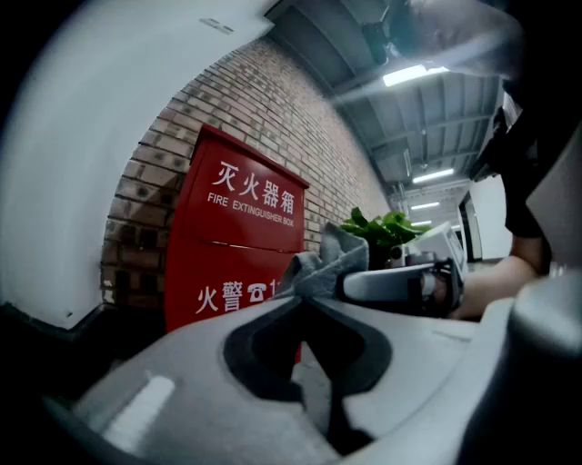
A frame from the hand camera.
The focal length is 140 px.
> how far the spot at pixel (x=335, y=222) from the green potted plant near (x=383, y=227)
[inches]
Best guess: 18.8 in.
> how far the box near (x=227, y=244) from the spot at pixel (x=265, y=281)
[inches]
Best guess: 4.9 in.
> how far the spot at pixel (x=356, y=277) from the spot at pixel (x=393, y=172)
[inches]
Best guess: 149.7 in.
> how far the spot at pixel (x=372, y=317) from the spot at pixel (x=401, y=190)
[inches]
Best guess: 180.0 in.
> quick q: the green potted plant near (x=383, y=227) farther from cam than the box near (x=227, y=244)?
yes
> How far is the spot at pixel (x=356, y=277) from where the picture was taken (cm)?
The camera is 10.5 cm from the spot at pixel (x=356, y=277).
